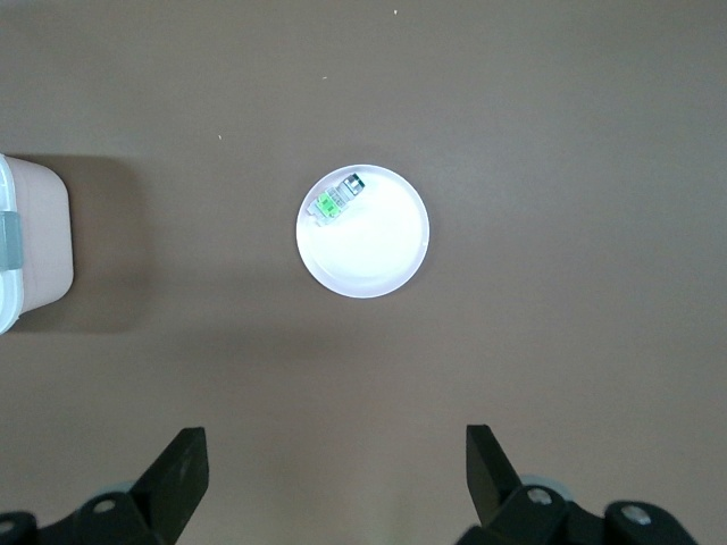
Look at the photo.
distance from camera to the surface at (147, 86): 23.8 inches.
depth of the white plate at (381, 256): 24.6 inches.
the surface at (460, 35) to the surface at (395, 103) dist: 4.9 inches.
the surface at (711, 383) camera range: 25.4 inches.
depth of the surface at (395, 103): 23.7 inches.
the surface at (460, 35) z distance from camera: 23.2 inches.
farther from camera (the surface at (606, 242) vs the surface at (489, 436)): The surface at (606, 242).
